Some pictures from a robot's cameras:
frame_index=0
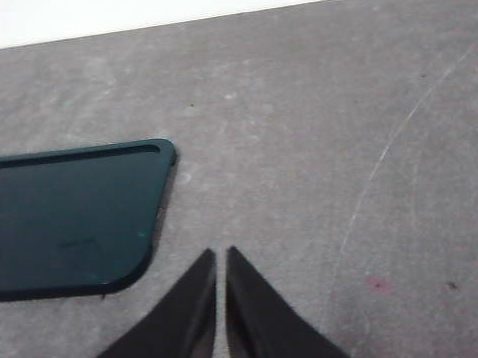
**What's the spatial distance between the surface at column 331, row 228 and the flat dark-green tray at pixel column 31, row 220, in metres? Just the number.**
0.220

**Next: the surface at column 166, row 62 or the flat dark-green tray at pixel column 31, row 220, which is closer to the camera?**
flat dark-green tray at pixel column 31, row 220

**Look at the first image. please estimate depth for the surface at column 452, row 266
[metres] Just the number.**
0.258

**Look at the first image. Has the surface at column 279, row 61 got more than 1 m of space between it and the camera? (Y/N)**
N

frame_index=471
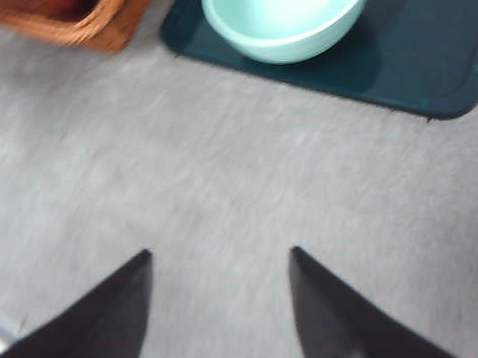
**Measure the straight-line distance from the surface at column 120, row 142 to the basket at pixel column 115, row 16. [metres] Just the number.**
0.109

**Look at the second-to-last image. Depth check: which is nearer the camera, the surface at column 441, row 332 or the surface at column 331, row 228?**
surface at column 441, row 332

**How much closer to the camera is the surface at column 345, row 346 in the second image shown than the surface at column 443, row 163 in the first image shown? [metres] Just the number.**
0.247

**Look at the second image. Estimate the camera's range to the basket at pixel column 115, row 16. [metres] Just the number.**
0.379

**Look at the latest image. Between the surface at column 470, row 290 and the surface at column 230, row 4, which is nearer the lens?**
surface at column 470, row 290

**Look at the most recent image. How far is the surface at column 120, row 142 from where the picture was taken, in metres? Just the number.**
0.379

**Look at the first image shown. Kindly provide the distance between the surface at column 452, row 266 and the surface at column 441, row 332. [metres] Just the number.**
0.044

